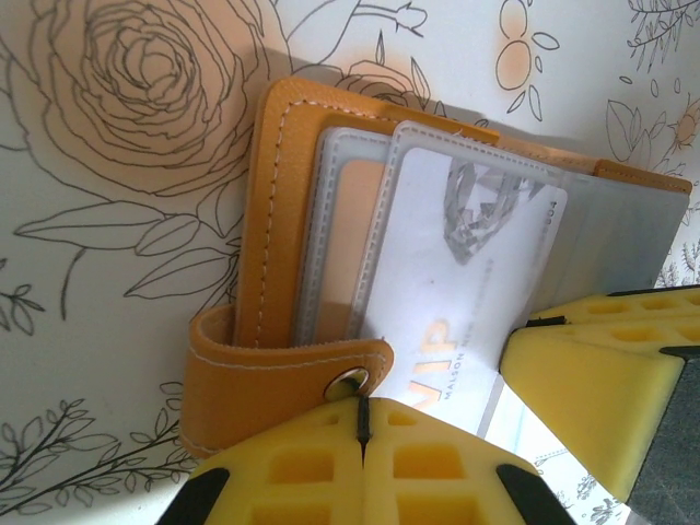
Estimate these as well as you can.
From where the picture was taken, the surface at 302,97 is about 7.1 cm away.
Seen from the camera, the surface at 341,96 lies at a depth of 7.4 cm.
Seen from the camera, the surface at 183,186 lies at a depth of 7.1 cm.
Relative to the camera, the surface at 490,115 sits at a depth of 10.3 cm.
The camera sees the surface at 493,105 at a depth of 10.3 cm.
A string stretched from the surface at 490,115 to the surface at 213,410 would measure 8.9 cm.
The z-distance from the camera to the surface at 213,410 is 7.1 cm.
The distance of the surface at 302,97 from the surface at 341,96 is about 0.8 cm.
